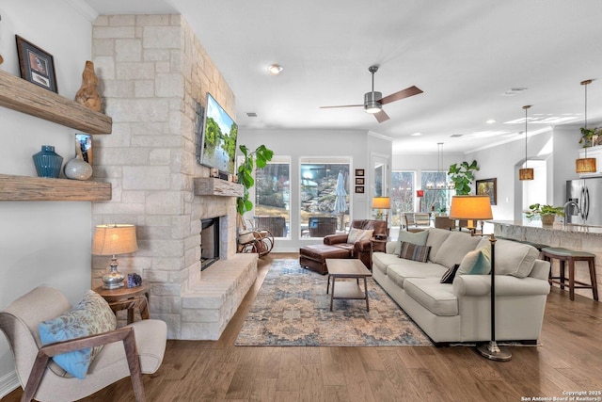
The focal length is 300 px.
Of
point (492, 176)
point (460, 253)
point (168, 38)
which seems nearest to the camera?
point (168, 38)

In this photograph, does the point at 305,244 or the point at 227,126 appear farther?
the point at 305,244

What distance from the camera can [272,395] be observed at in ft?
6.81

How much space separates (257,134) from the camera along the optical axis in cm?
730

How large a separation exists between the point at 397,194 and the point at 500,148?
3314mm

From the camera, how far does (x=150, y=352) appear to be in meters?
1.87

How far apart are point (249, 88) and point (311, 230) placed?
151 inches

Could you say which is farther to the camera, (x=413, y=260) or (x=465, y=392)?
(x=413, y=260)

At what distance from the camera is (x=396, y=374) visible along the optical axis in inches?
91.6

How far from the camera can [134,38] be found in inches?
114

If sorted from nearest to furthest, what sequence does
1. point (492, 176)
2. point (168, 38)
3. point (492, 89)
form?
1. point (168, 38)
2. point (492, 89)
3. point (492, 176)

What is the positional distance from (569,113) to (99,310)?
25.7ft

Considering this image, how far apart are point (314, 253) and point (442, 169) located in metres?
7.23

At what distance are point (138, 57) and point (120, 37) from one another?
263 mm

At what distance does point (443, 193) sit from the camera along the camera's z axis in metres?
10.6

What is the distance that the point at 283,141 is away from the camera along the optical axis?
731 centimetres

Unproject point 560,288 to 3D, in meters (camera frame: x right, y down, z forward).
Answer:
(3.80, 1.28, 4.46)

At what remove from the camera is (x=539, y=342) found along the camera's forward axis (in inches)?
111

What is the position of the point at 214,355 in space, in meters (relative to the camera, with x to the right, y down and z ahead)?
(-0.73, 1.32, 2.59)

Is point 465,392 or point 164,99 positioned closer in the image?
point 465,392

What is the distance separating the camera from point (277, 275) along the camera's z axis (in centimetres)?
520

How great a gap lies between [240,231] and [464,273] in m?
4.24

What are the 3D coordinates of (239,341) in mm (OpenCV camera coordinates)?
(-574, 1305, 2830)
